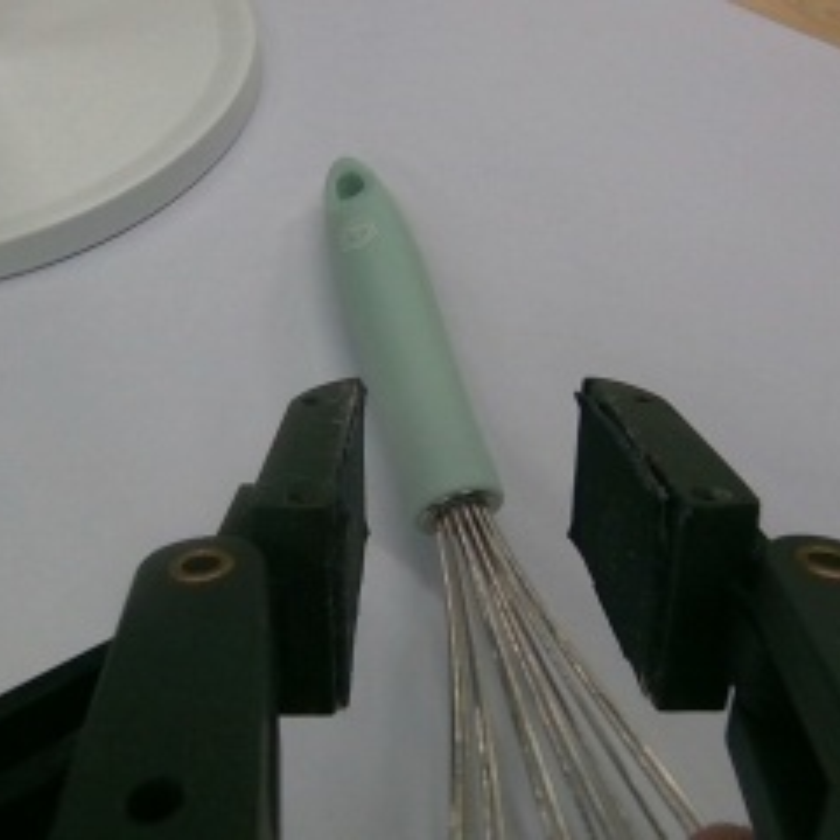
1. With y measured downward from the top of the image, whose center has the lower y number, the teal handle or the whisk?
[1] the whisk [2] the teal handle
2
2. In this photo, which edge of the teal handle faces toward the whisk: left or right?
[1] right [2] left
1
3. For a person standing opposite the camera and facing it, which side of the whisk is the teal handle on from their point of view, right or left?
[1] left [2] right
2
